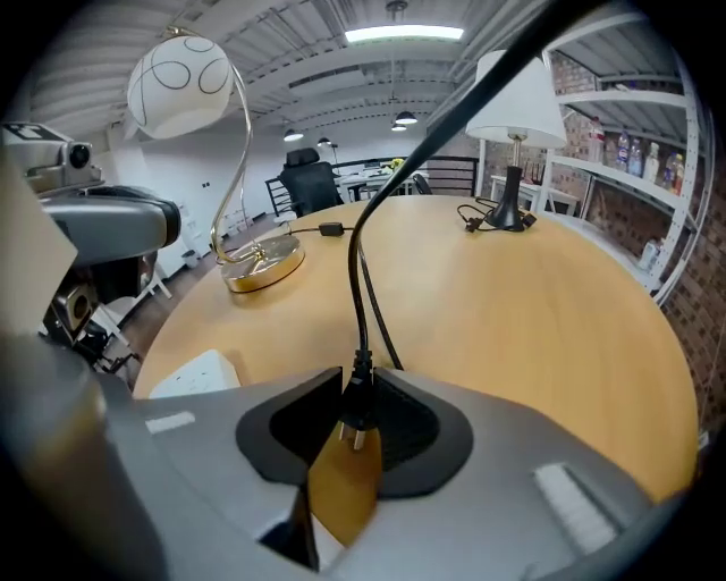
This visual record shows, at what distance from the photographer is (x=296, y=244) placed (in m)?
0.27

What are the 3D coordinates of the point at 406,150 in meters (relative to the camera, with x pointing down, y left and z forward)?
(-3.606, -1.190, 3.806)

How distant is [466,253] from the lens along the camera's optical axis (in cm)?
23.3

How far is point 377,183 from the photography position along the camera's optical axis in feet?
4.46

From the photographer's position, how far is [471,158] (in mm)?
2192

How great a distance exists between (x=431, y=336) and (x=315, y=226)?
38.0 centimetres

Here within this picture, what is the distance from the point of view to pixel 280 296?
0.664ft

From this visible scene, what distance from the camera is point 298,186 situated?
1413mm

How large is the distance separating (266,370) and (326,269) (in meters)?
0.15

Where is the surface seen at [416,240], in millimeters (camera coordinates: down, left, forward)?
(-78, -94, 283)

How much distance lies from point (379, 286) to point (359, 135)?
5.25m

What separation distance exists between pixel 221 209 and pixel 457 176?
12.028 ft

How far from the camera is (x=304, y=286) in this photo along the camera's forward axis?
0.21 metres

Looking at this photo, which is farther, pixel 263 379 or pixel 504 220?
pixel 504 220

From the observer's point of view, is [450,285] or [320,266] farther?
[320,266]

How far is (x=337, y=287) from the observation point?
0.20 meters

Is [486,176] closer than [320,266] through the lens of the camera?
No
